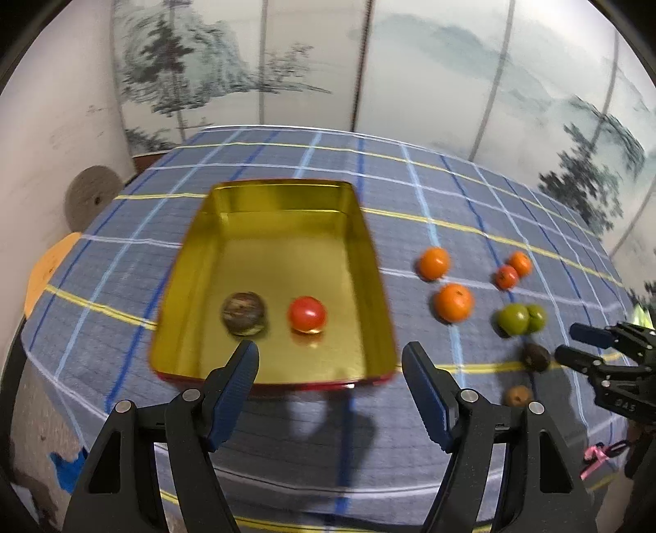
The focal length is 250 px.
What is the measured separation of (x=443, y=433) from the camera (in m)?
0.06

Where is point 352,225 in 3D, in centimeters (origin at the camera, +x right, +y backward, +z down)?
(2.9, -29.4, -6.2)

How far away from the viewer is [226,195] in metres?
0.29

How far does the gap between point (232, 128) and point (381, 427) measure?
70.6 centimetres

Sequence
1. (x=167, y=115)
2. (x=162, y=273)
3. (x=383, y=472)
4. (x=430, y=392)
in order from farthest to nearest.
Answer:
(x=167, y=115), (x=162, y=273), (x=383, y=472), (x=430, y=392)

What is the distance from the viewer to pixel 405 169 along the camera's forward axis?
45.2 centimetres

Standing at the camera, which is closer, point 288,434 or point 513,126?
point 288,434

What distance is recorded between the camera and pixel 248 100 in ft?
3.08

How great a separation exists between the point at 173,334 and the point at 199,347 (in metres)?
0.03

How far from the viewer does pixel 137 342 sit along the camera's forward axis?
0.19 m

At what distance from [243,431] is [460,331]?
221 mm

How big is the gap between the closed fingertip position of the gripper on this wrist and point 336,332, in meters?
0.09

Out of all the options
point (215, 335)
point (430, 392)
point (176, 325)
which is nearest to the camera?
point (430, 392)

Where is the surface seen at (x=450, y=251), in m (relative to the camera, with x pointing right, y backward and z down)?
(0.163, -0.306, -0.035)

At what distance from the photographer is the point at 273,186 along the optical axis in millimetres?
289

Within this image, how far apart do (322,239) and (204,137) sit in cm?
49.3

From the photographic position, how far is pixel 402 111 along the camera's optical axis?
2.475ft

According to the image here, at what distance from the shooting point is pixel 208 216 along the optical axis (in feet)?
0.86

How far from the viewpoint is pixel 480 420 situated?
0.06m

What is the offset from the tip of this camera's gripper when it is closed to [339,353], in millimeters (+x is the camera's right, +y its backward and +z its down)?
(10, -79, 30)

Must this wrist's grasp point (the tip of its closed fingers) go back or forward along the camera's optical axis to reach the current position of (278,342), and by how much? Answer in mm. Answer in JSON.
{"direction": "forward", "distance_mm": 80}

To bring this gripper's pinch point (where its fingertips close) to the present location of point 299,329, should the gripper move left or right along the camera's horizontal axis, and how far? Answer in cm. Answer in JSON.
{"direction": "left", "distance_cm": 2.3}

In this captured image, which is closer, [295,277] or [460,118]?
[295,277]

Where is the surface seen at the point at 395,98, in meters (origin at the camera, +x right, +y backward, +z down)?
(0.242, -0.719, -0.648)

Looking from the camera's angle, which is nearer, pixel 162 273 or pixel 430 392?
pixel 430 392

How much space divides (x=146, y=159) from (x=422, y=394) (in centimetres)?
185.0

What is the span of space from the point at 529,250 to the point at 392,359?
1.213ft
